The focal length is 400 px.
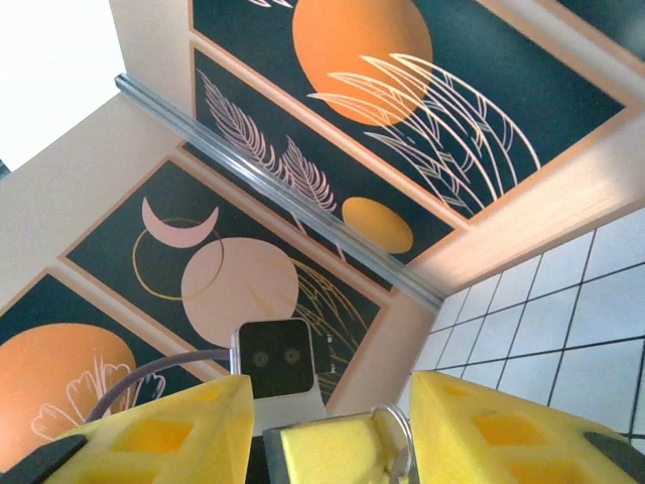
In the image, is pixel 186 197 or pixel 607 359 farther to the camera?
pixel 186 197

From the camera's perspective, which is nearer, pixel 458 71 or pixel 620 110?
pixel 620 110

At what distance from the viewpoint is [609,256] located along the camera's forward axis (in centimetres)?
49.6

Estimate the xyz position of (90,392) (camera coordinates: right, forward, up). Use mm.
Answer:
(-426, 724, -269)

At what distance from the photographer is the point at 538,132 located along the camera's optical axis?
0.52 m

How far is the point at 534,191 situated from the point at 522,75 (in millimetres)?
187

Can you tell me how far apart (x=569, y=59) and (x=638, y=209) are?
21.9cm

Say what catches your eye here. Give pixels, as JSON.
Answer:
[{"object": "keyring", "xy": [400, 436]}]

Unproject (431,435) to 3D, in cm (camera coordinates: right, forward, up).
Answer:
(2.1, 7.5, -3.6)

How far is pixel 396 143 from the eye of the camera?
26.48 inches

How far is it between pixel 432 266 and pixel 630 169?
1.452 feet

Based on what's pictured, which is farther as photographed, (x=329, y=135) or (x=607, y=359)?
(x=329, y=135)

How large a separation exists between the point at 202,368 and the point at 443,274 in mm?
552

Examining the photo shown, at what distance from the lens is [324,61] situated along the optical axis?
2.038 ft

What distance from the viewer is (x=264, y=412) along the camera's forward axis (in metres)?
0.21

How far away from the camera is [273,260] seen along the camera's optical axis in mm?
910

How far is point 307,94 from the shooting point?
2.278ft

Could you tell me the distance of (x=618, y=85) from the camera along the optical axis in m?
0.43
